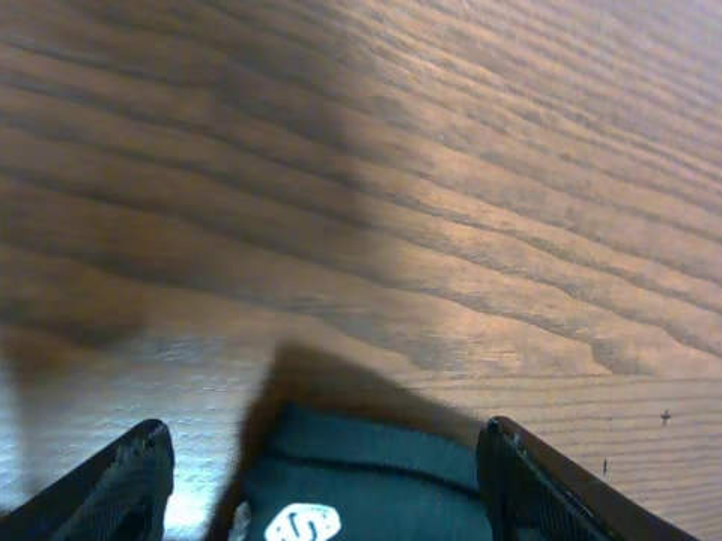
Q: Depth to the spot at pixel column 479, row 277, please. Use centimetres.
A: Somewhere near 16.4 cm.
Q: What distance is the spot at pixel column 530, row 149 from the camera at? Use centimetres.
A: The spot at pixel column 530, row 149 sits about 17.2 cm away.
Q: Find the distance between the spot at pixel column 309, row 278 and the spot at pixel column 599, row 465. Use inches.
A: The distance is about 5.6 in.
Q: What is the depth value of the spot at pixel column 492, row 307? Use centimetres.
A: Roughly 16.7 cm.
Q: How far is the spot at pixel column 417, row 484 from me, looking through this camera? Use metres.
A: 0.148 m or so.
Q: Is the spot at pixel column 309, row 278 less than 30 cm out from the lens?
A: Yes
